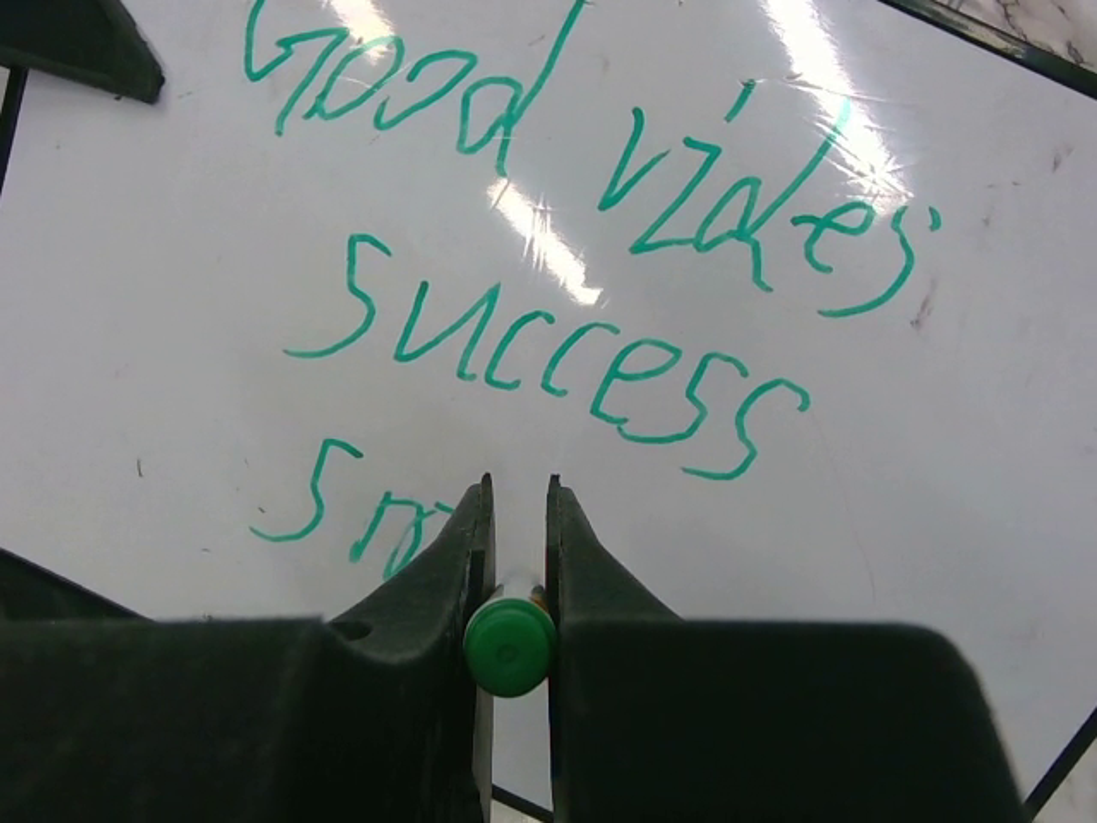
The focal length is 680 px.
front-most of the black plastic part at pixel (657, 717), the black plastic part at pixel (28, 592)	The black plastic part at pixel (657, 717)
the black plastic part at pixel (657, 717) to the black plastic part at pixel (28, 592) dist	38cm
